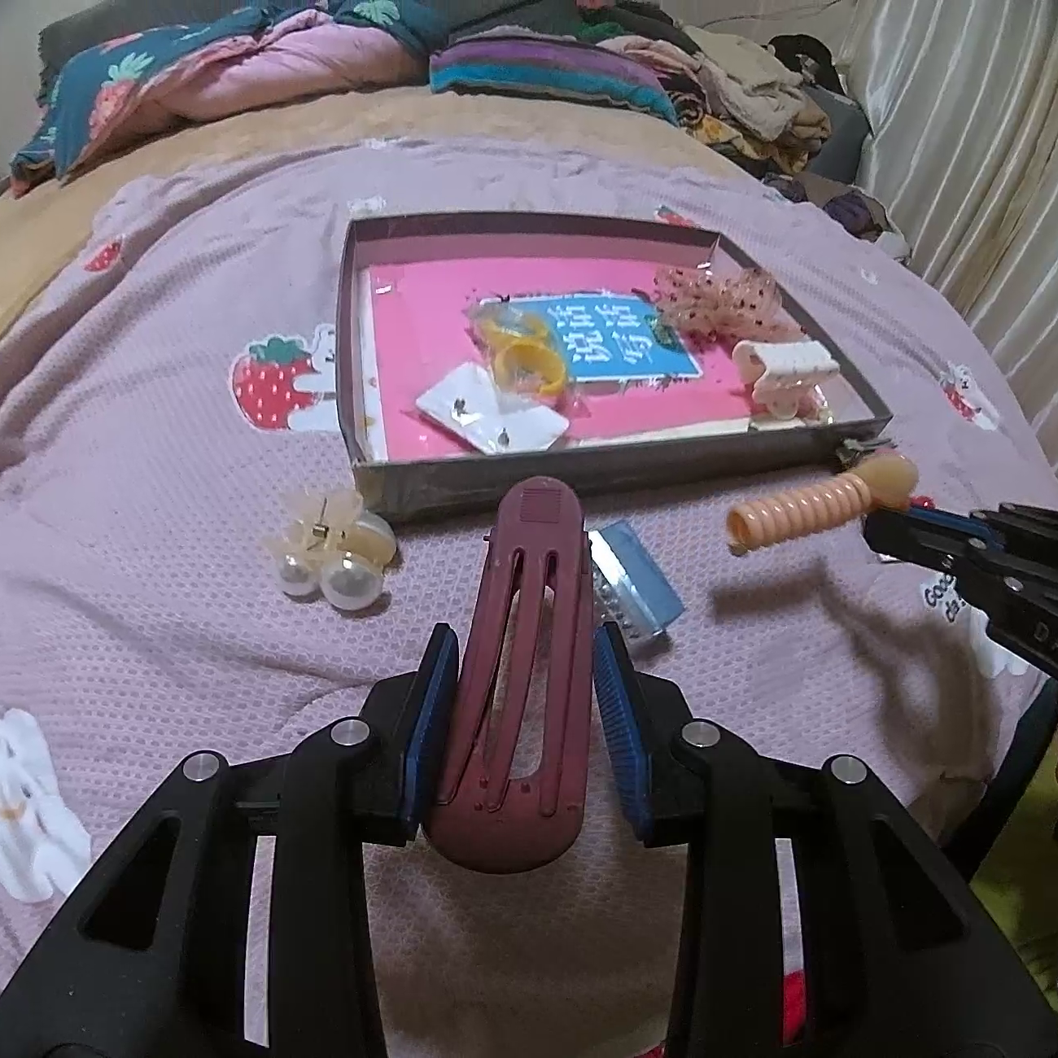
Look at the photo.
The way the tray at pixel (605, 469) must go, vertically in the frame, to land at the bed cover at pixel (158, 652) is down.
With the tray at pixel (605, 469) as reference, camera depth of the maroon hair clip: closer.
The bed cover at pixel (158, 652), when compared with the maroon hair clip in the photo, sits on the left.
The bed cover at pixel (158, 652), when compared with the tray at pixel (605, 469) in the photo, sits on the left.
The answer for where the tray at pixel (605, 469) is vertically in the image relative to the maroon hair clip is up.
